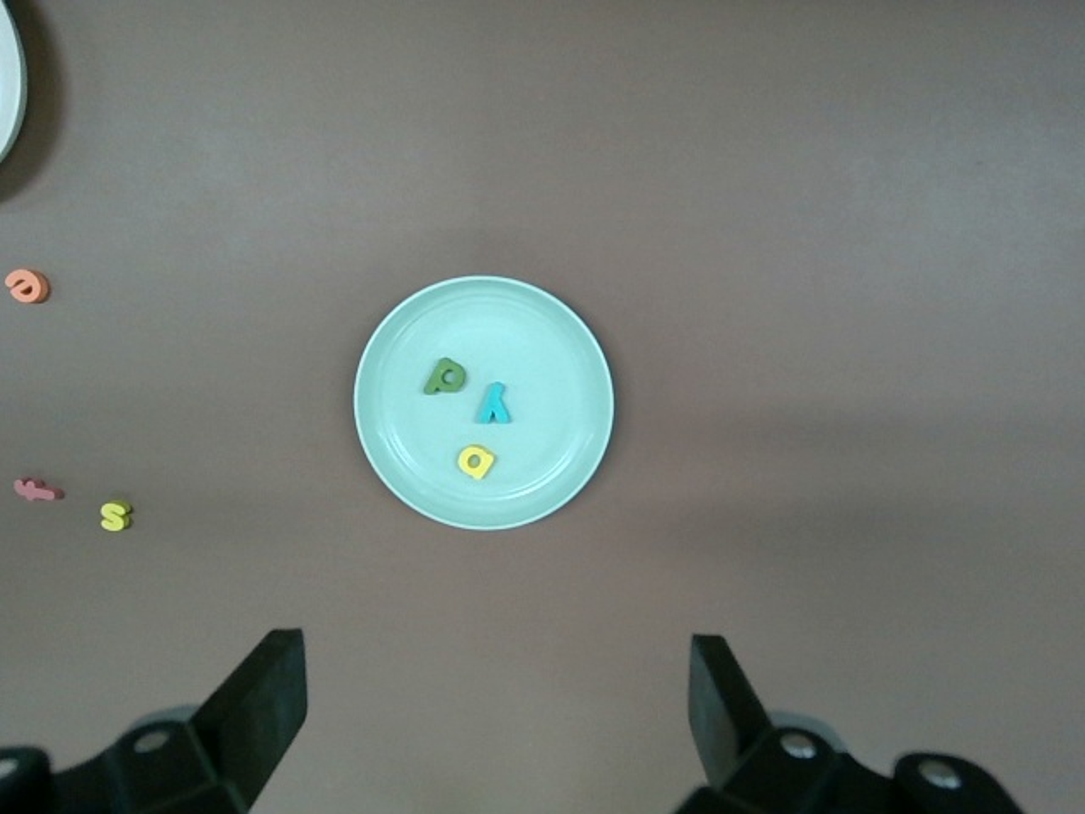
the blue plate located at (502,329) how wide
8 inches
